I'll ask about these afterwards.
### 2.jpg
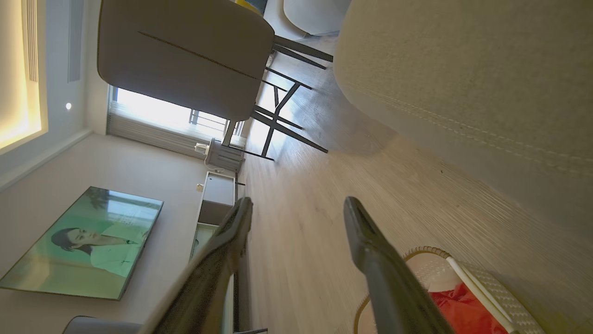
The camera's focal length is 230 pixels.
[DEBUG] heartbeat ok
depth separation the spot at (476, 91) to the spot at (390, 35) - 3.9 inches
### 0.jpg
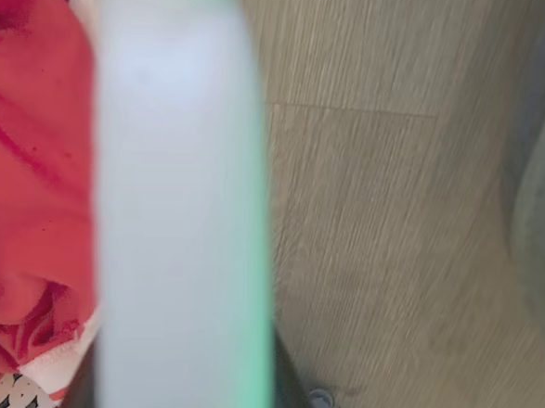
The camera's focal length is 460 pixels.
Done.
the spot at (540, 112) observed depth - 7.5 inches
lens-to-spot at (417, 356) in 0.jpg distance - 16.8 inches
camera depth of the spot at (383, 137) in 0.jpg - 12.5 inches
